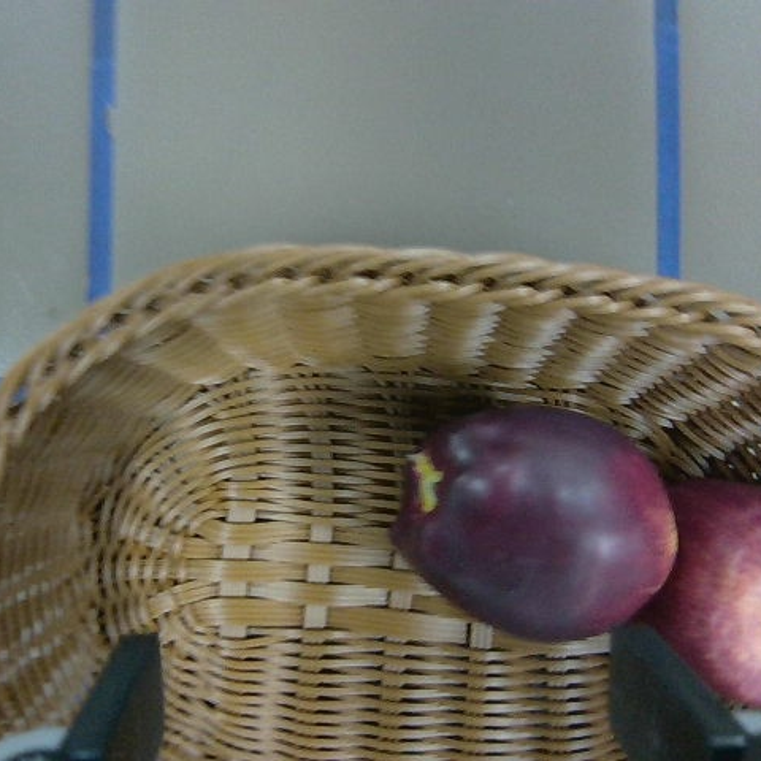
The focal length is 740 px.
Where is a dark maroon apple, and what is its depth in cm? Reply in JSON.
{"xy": [536, 514], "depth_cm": 22.2}
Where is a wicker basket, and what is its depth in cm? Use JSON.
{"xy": [181, 471], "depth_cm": 28.7}
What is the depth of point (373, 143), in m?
0.304
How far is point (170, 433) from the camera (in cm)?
28.4
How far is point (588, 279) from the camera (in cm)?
23.2
